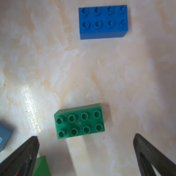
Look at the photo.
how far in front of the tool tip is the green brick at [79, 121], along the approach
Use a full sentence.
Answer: The green brick at [79, 121] lies ahead of the gripper tips, along the gripper axis, by 0.034 m.
